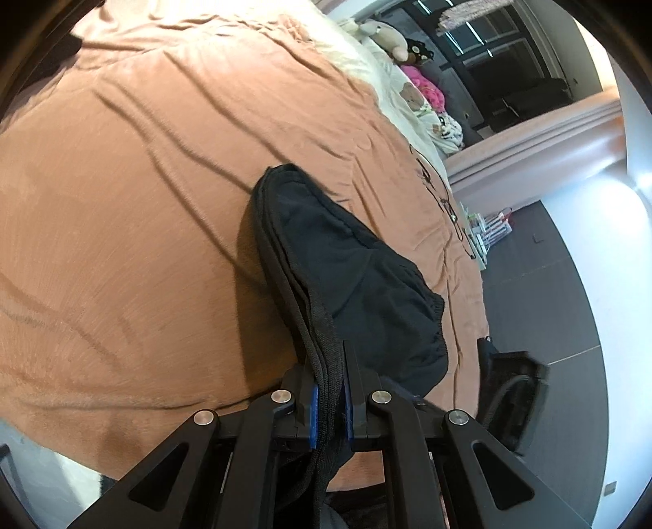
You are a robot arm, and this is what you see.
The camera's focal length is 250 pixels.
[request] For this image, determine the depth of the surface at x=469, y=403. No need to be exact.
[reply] 490 mm
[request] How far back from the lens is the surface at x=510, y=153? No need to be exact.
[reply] 1185 mm
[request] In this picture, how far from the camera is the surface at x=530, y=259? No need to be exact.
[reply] 1393 mm
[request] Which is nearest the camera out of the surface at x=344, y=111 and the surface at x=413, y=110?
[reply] the surface at x=344, y=111
